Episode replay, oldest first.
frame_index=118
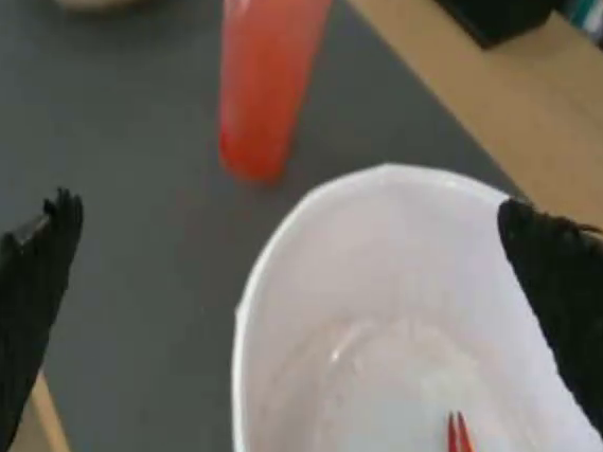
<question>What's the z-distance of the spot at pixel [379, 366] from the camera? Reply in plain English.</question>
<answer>Somewhere near 354 mm.</answer>
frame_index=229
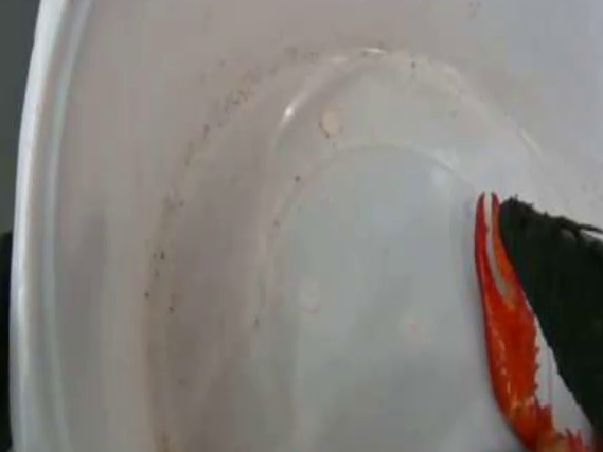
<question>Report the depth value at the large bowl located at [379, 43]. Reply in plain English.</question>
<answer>211 mm, roughly.</answer>
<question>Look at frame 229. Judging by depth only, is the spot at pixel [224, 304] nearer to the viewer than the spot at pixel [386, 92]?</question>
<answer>yes</answer>
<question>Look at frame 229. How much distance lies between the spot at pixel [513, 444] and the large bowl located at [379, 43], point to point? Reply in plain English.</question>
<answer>Around 124 mm.</answer>
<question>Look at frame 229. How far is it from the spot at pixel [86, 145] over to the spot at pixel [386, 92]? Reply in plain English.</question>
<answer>Best guess: 133 mm.</answer>
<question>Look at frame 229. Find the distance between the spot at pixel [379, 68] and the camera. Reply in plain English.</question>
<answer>Close to 214 mm.</answer>
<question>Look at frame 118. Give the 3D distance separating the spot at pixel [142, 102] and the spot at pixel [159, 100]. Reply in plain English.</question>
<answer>Close to 15 mm.</answer>
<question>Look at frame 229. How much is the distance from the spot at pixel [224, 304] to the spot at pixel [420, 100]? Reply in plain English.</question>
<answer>About 103 mm apart.</answer>
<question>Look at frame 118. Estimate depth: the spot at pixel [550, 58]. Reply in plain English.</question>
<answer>Its depth is about 604 mm.</answer>
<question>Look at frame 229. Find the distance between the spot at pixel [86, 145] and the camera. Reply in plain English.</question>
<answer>112 mm.</answer>
